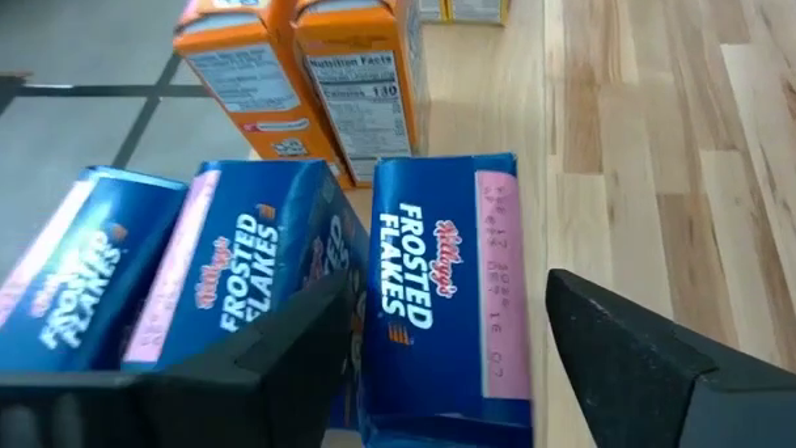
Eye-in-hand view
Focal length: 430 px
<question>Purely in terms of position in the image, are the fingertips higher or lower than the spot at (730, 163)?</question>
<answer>lower</answer>
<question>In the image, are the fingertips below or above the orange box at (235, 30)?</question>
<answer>below</answer>
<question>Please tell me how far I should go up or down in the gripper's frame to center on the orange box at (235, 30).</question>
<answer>up by 2.6 in</answer>
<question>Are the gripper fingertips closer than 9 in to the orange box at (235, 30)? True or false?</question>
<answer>true</answer>
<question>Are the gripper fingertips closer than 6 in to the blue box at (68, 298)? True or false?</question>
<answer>true</answer>
